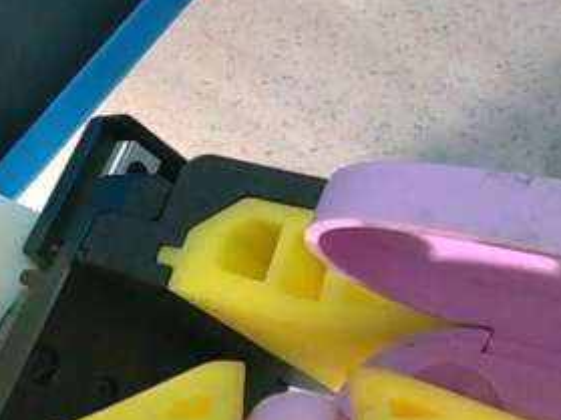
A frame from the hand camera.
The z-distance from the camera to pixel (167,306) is 0.15 m.
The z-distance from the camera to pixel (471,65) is 0.47 m.
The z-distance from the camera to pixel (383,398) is 0.08 m.
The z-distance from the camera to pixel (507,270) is 0.11 m.
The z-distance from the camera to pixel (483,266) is 0.11 m.
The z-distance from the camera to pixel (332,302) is 0.12 m.
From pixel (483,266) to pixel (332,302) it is 0.03 m.
